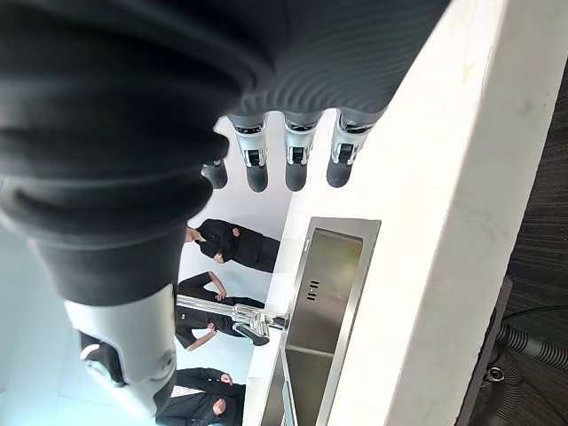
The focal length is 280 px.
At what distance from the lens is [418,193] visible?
0.841 ft

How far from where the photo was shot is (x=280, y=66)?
6.5cm

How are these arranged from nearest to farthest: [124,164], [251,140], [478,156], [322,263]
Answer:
[124,164] → [251,140] → [478,156] → [322,263]

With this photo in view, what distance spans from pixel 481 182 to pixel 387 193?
0.349 feet

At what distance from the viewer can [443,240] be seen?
0.217m

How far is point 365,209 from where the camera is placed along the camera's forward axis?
0.368 meters

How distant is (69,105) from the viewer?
3.9 centimetres

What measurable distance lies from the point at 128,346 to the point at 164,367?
1.9 cm

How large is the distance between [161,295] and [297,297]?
1.891 feet

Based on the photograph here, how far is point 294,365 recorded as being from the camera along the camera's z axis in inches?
22.05

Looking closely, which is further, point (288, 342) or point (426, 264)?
point (288, 342)

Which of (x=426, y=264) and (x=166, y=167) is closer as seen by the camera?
(x=166, y=167)

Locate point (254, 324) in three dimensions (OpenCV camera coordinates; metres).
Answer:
(-0.034, 0.210, 0.602)

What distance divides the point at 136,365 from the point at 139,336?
11 millimetres

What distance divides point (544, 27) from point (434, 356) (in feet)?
0.860

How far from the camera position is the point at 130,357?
0.071 m

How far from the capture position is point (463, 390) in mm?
232

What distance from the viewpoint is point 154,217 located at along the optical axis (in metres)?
0.051

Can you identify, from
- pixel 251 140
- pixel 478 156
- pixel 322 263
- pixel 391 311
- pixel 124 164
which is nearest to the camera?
pixel 124 164

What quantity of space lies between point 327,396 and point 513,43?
0.377 metres

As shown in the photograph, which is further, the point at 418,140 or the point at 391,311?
the point at 418,140

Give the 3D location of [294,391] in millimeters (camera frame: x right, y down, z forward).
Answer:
(41, 282, 480)

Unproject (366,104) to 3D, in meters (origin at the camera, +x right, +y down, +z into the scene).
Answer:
(0.032, -0.041, 0.094)
